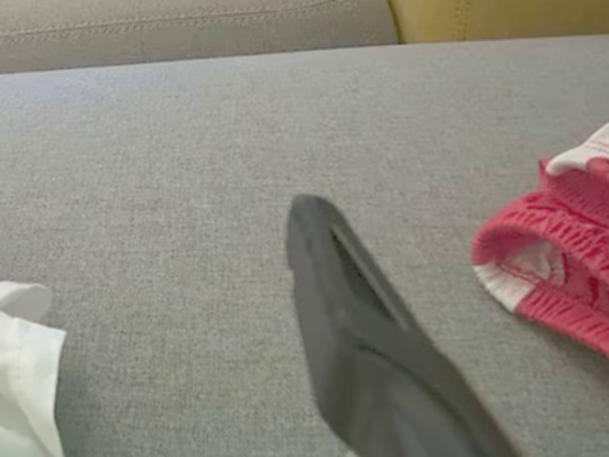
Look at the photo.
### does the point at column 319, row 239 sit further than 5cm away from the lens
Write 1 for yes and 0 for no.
1

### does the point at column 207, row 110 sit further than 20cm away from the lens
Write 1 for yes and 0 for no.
1

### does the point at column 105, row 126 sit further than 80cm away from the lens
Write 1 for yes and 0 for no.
0

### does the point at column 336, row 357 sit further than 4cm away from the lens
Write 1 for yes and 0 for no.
1

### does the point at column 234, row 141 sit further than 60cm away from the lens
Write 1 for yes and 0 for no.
0

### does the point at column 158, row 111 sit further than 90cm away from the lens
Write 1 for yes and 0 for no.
0

